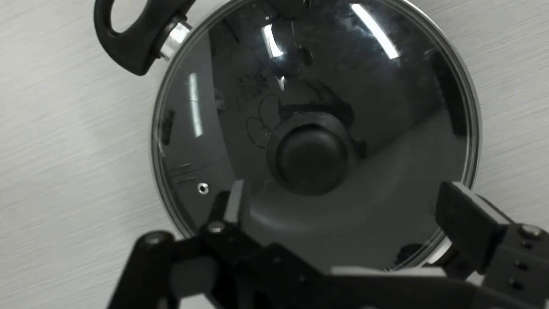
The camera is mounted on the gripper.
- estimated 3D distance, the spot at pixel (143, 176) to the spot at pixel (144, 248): 0.326m
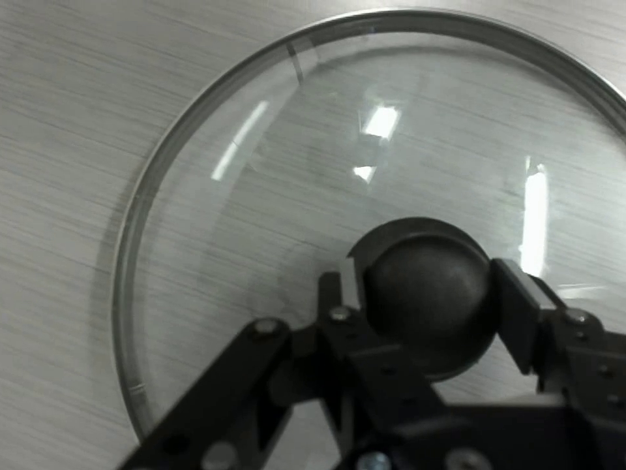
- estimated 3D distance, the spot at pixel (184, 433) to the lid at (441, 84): 0.191m
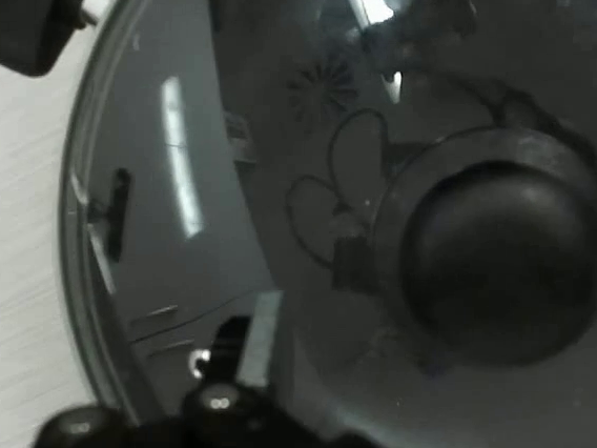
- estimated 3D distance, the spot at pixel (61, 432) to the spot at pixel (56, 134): 0.273m
